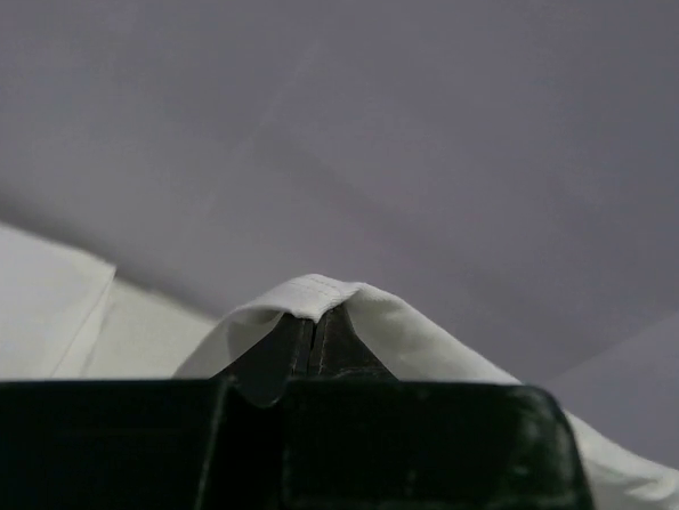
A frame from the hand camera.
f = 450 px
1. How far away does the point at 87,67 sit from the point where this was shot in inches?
21.8 in.
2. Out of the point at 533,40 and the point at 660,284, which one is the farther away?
The point at 660,284.
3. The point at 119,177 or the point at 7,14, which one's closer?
The point at 7,14.
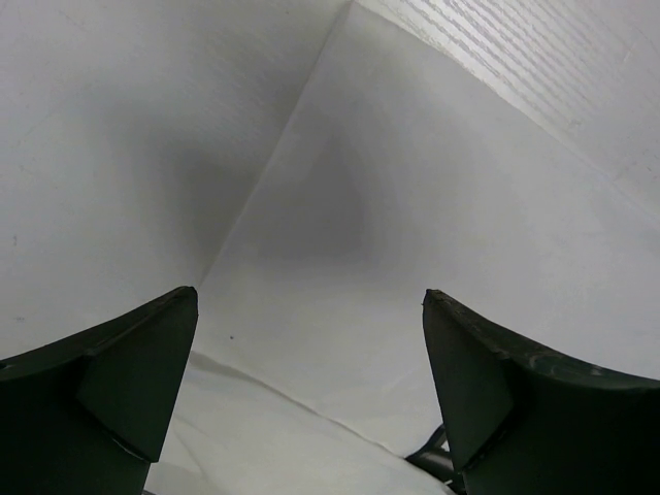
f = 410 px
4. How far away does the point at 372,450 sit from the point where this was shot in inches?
12.1 in.
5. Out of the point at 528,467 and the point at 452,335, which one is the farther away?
The point at 452,335.
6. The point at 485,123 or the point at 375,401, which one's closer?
The point at 485,123.
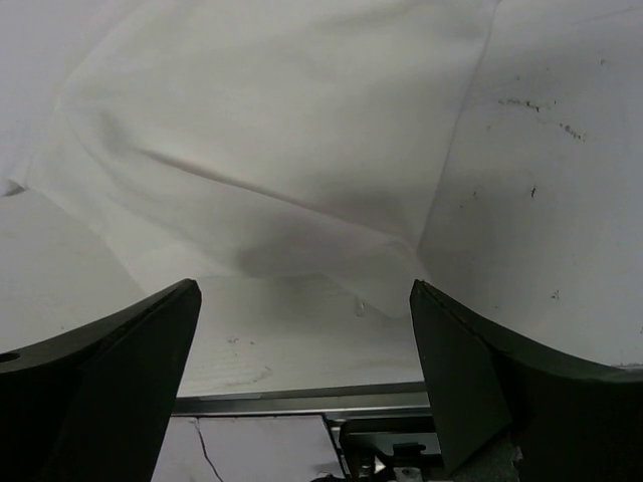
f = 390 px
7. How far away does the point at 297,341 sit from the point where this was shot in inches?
8.6 in.
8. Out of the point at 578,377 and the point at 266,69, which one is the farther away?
The point at 266,69.
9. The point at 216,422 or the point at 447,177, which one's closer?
The point at 447,177.
